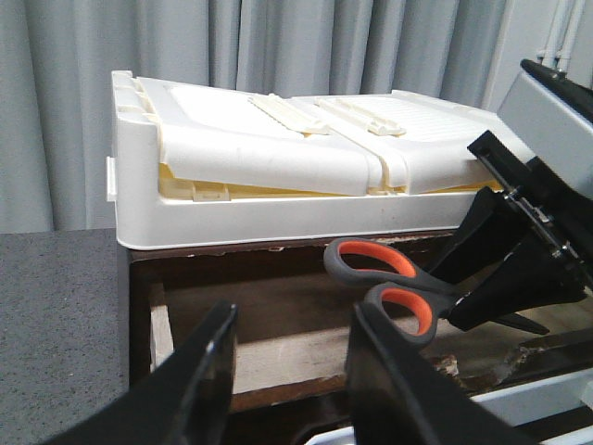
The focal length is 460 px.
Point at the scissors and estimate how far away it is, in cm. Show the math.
Pixel: (406, 286)
Endpoints: (338, 238), (438, 317)
Size in the image = √((438 − 338)² + (317 − 238)²) = 127 px
Actual size ≈ 7.3 cm
Depth = focal length × actual size ÷ size in the image = 460 × 7.3 ÷ 127 = 26.4 cm
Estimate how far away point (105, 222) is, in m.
0.751
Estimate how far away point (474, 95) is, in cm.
101.7
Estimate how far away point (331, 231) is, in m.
0.298
